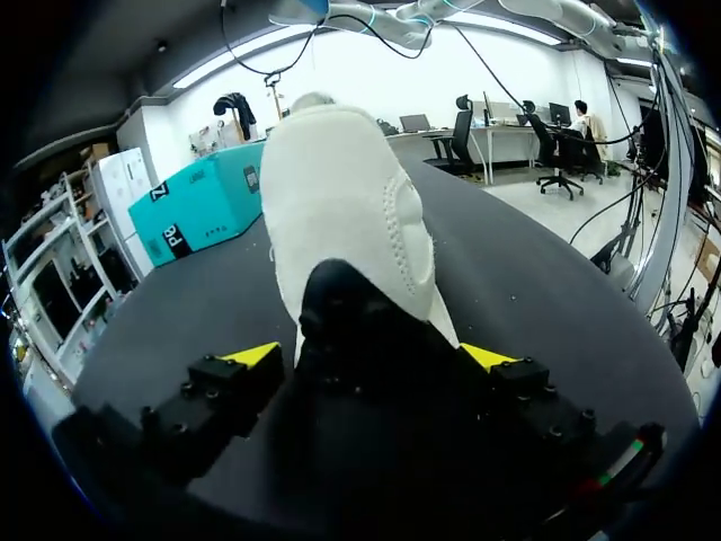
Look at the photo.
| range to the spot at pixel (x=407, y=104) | 254 centimeters |
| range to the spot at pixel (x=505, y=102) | 241 centimeters |
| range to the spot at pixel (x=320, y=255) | 8 centimeters |
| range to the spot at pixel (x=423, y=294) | 9 centimeters |
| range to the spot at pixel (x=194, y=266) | 32 centimeters |
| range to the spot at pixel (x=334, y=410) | 10 centimeters |
